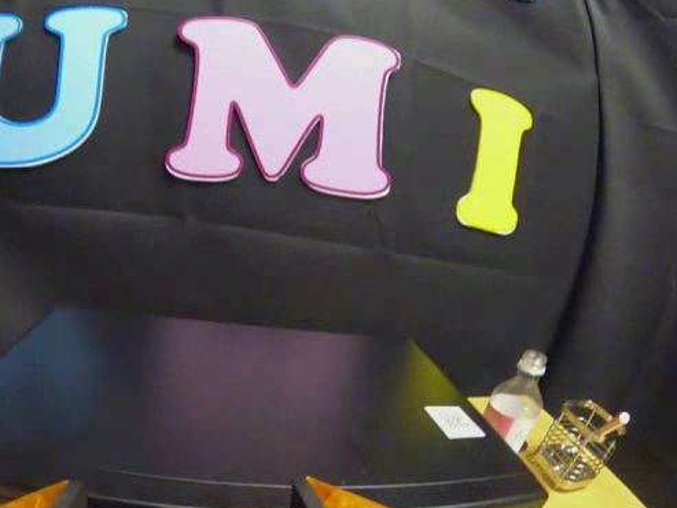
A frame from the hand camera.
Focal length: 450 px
Input: Work out how far the point at x=511, y=496 is from the camera's viewpoint. Report lengths in inches. Return JSON.
Output: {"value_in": 7.3}
Input: Work out how far the point at x=562, y=208 is from the camera's viewpoint. Report lengths in inches. Return JSON.
Output: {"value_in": 35.4}
Input: Work out how far the point at x=322, y=94 is from the camera's viewpoint. Report lengths in inches. Return JSON.
Output: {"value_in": 26.8}
Input: Work out how far the point at x=157, y=290 is from the camera's viewpoint. Report lengths in inches. Return JSON.
Output: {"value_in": 25.4}
Input: Work out how far the point at x=51, y=437 is from the camera's viewpoint. Report lengths in inches. Return JSON.
Output: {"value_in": 6.1}
